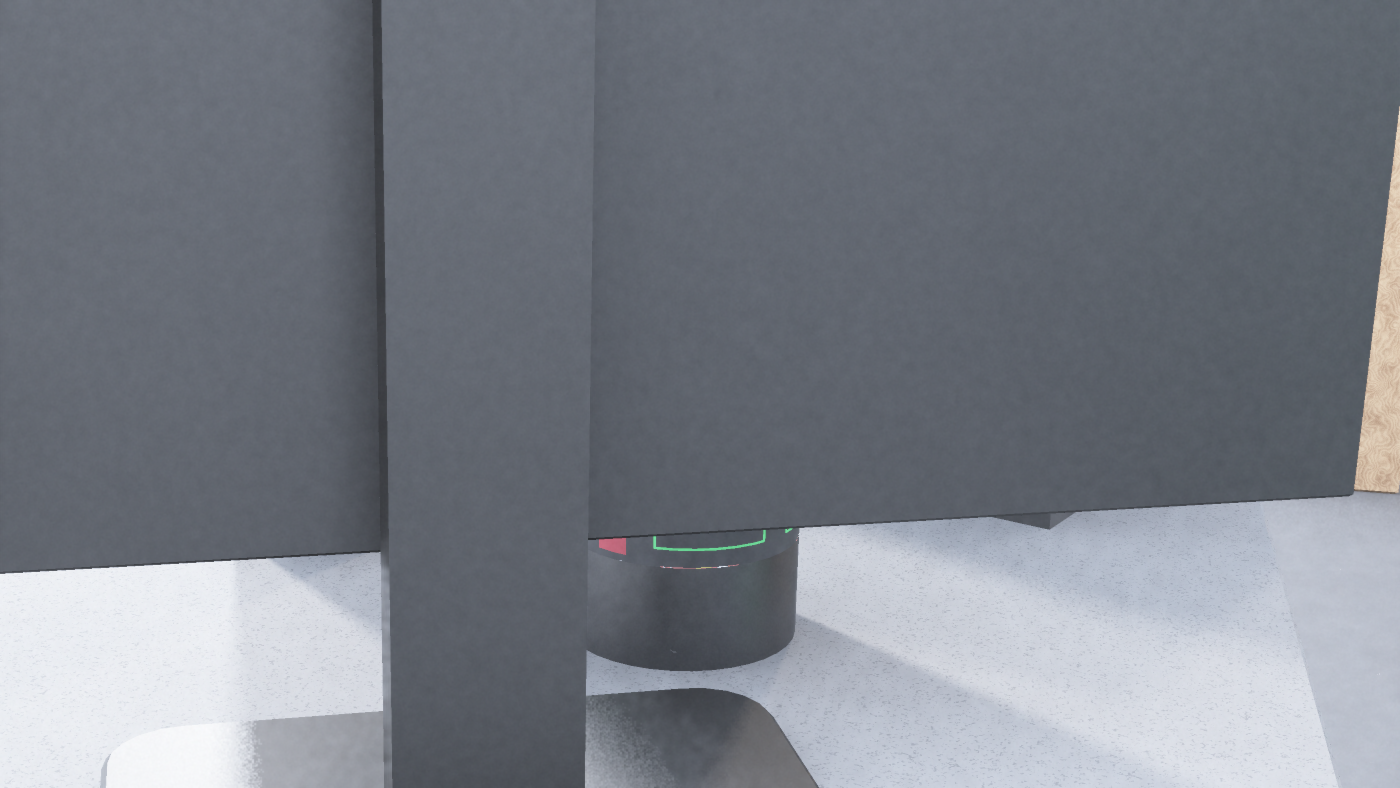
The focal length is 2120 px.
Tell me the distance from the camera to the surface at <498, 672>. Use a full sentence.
In camera coordinates, the surface at <498, 672> has a depth of 59 centimetres.
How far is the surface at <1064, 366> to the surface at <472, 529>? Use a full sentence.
The surface at <1064, 366> and the surface at <472, 529> are 19 centimetres apart.
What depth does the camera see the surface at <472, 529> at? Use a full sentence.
Relative to the camera, the surface at <472, 529> sits at a depth of 58 centimetres.
